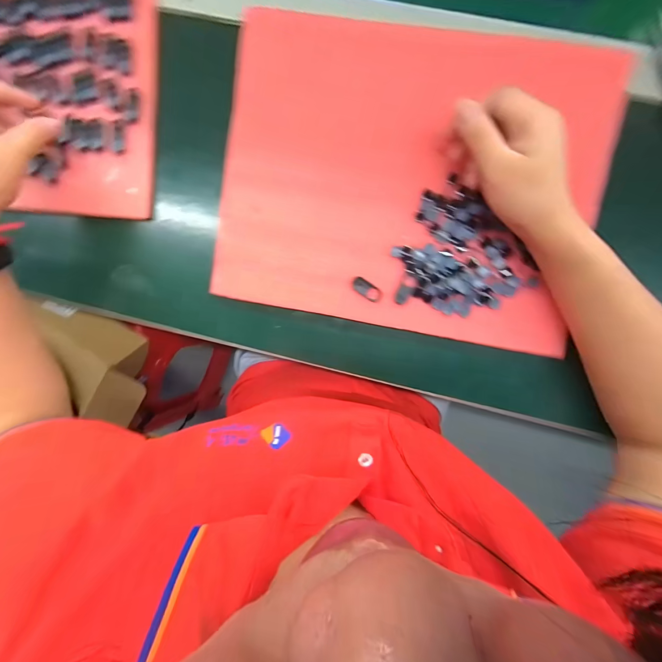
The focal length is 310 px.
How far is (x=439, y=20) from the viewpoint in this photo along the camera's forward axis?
294 millimetres

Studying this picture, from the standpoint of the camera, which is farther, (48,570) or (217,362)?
(217,362)

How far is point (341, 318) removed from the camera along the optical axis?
30.9cm

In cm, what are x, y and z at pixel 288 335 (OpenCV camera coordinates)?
(-4.4, 0.4, 32.1)

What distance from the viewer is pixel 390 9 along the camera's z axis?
294 millimetres

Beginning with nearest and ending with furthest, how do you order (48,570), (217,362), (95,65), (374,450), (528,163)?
(48,570) < (528,163) < (374,450) < (95,65) < (217,362)

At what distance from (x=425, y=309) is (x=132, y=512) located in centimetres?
27.5

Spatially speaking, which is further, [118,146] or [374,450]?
[118,146]

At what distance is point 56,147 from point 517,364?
0.505 metres

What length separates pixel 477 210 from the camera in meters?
0.278

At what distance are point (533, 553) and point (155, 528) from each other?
242 mm

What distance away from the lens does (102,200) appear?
0.301 m

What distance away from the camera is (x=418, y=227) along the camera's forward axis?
0.942 feet

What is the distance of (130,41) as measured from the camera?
29.3 cm

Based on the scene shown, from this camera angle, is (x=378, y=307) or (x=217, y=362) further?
(x=217, y=362)

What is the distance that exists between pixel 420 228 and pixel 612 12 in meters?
0.248

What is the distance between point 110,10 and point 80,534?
0.441 m

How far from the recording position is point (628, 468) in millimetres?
308

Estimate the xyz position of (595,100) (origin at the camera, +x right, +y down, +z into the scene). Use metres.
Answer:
(0.232, -0.202, 0.271)

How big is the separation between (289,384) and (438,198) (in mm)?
312

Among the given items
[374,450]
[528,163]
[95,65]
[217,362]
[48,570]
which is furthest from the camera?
[217,362]

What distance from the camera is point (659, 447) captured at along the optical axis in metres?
0.274

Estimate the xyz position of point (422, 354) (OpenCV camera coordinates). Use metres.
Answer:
(0.091, 0.023, 0.310)
